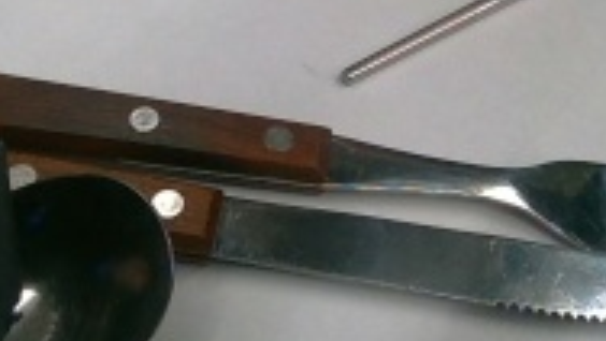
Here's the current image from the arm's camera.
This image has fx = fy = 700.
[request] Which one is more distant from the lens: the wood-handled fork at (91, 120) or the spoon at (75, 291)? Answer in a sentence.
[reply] Measured from the camera, the farther of the wood-handled fork at (91, 120) and the spoon at (75, 291) is the wood-handled fork.
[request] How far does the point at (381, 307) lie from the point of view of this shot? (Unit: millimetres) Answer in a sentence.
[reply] The distance from the camera to the point at (381, 307) is 132 mm.
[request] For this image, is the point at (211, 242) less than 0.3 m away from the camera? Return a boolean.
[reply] True
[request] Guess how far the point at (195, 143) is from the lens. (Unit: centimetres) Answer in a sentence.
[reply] The distance between the lens and the point at (195, 143) is 13.6 cm.
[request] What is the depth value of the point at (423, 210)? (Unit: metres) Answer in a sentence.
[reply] The distance from the camera to the point at (423, 210) is 0.144 m.
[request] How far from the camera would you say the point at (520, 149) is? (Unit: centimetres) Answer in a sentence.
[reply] The point at (520, 149) sits 15.6 cm from the camera.
